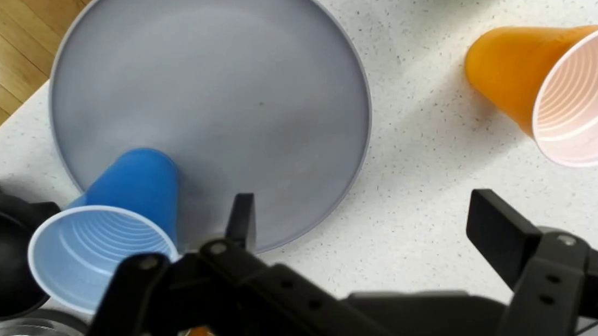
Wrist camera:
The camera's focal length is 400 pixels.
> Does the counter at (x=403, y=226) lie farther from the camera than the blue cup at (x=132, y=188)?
Yes
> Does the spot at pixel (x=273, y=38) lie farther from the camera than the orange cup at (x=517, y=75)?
Yes
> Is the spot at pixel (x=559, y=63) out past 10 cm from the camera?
Yes
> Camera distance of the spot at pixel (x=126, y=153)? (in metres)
0.339
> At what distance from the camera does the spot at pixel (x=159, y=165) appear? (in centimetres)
32.5
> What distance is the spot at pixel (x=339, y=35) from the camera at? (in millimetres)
319
